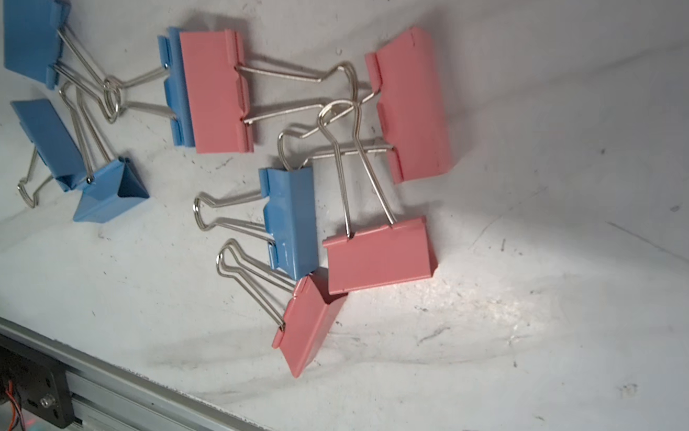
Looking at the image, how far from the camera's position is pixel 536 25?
5.10 inches

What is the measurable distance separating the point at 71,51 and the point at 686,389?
0.339 meters

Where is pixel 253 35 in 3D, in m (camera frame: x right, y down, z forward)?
(-0.041, -0.075, 0.171)

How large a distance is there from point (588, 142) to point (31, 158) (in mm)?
335

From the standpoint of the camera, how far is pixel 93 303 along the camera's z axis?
0.271 metres

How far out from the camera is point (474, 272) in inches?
6.05

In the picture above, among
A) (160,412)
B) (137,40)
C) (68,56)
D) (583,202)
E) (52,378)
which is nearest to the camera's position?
(583,202)

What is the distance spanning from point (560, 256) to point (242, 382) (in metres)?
0.200

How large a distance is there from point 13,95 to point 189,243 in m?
0.159

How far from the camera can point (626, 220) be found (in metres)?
0.129

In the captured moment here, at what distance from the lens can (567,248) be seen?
0.138m

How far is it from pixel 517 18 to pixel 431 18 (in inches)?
1.19

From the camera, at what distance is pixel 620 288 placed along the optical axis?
134mm

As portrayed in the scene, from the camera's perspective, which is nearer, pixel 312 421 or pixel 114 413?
pixel 312 421

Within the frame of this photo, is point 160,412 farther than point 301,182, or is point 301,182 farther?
point 160,412

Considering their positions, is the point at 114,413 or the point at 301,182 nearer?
the point at 301,182

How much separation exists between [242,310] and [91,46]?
0.537 feet

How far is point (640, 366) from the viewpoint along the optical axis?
0.136 meters

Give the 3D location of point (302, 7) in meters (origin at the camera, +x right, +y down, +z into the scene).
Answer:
(-0.017, -0.081, 0.158)

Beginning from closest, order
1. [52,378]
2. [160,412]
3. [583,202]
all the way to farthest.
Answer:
1. [583,202]
2. [160,412]
3. [52,378]

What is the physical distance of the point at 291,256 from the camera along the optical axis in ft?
0.571

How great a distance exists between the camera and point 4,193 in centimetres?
28.0

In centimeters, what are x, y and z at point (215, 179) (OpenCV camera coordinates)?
(-7.1, -1.7, 19.9)
